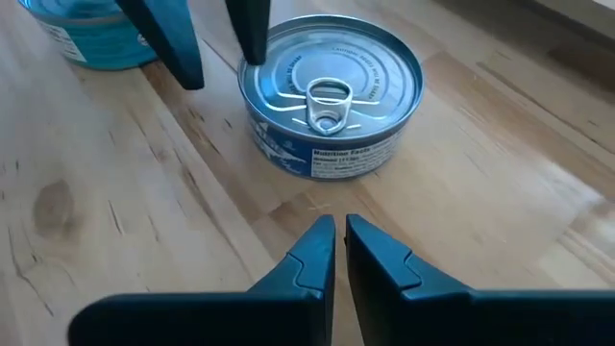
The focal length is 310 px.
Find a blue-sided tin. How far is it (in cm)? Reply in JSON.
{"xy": [333, 90], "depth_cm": 13.7}
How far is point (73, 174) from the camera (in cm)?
14.8
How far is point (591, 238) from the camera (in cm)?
14.1
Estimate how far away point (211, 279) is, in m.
0.125
